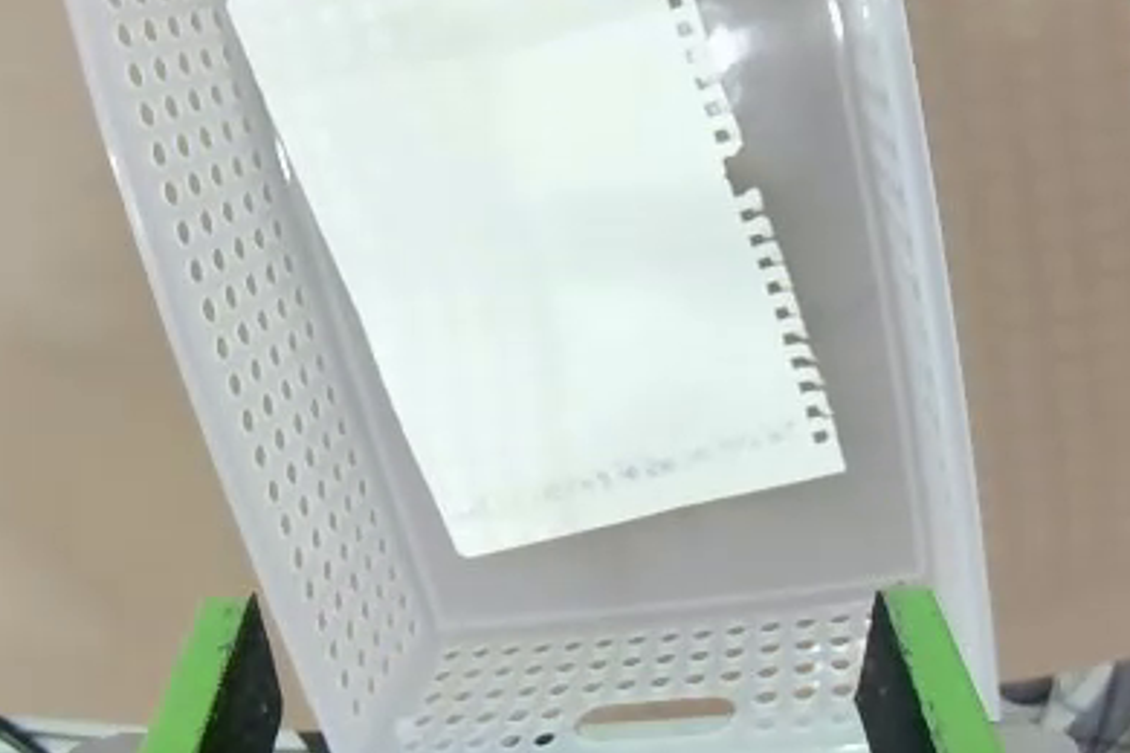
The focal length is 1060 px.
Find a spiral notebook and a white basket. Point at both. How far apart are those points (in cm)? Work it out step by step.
Spiral notebook: pixel (508, 134), depth: about 32.4 cm
White basket: pixel (520, 670), depth: about 35.9 cm
Difference across the image: about 18.2 cm
Depth difference = 35.9 - 32.4 = 3.5 cm
Distance = sqrt(difference across the image^2 + depth difference^2) = sqrt(18.2^2 + 3.5^2) = 18.5 cm
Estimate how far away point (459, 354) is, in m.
0.352
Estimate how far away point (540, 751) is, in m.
0.315
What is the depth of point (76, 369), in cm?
39.0
